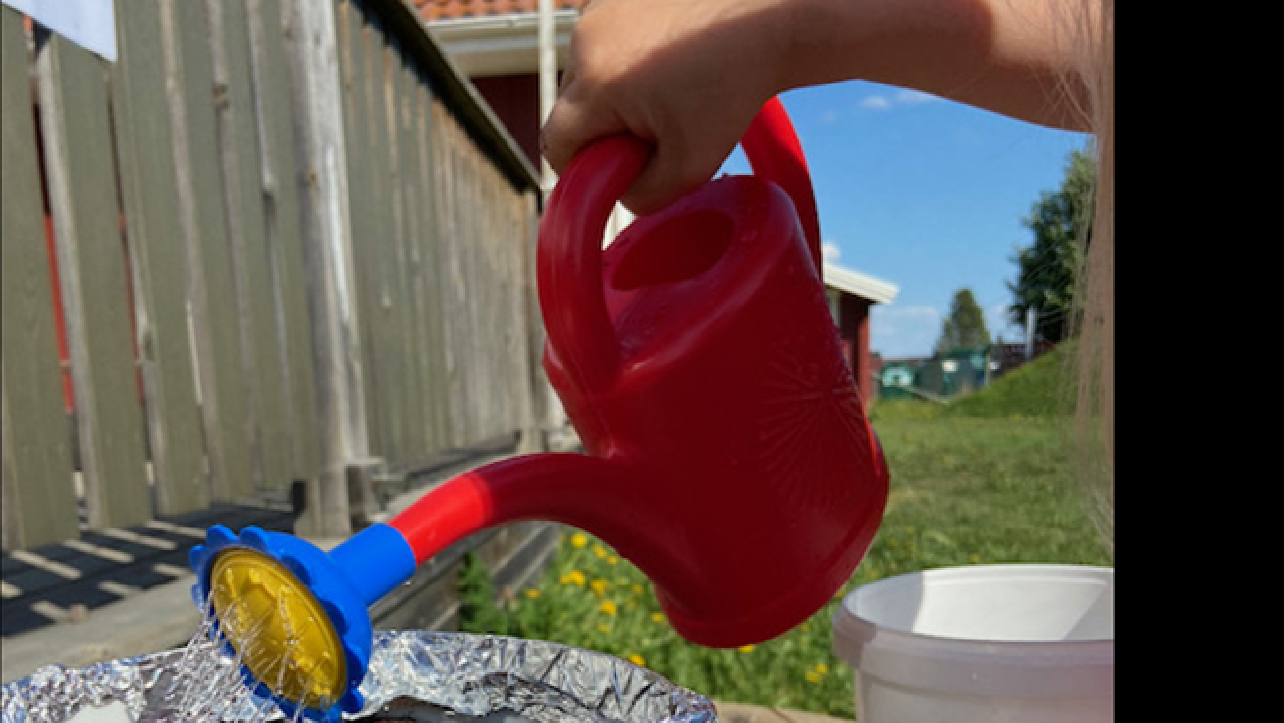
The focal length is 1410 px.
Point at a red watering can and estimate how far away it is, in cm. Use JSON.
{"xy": [650, 425], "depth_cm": 56.0}
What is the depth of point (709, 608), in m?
0.612
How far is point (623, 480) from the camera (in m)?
0.560
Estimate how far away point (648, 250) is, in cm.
64.6
